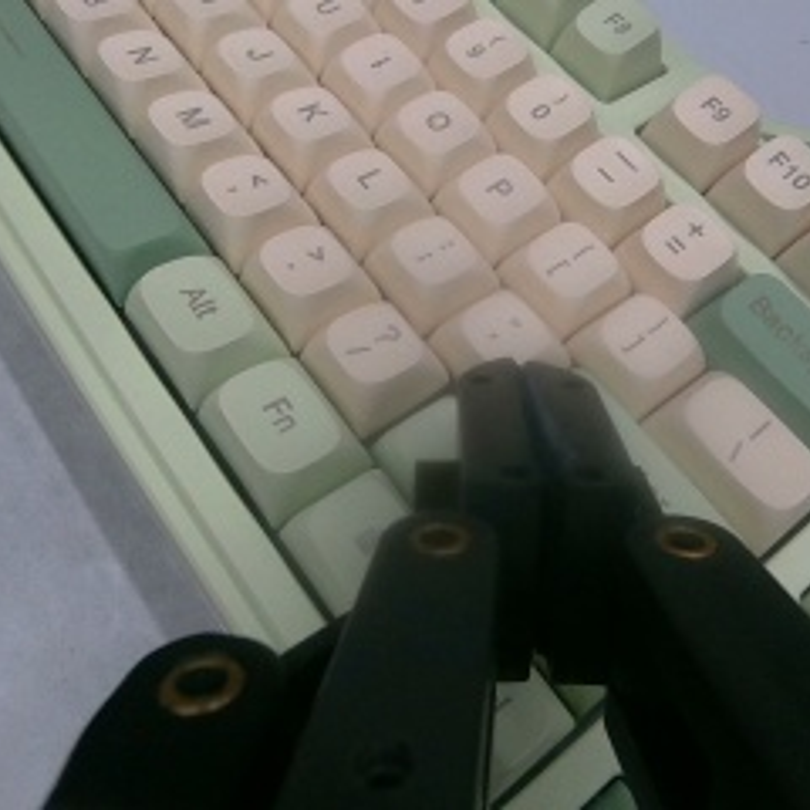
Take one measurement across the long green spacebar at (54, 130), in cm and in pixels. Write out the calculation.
True size ≈ 1.7 cm
Edges: (17, 157), (98, 101)
Size in pixels = √((98 - 17)² + (157 - 101)²) = 98 px
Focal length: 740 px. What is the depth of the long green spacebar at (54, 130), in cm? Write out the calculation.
Depth = focal length · true size / size in pixels = 740 · 1.7 / 98 = 12.8 cm
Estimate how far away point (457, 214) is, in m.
0.132
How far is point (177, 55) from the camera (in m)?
0.139
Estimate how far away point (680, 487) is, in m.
0.111
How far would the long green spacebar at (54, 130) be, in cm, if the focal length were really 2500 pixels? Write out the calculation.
Depth = focal length · true size / size in pixels = 2500 · 1.7 / 98 = 43.4 cm
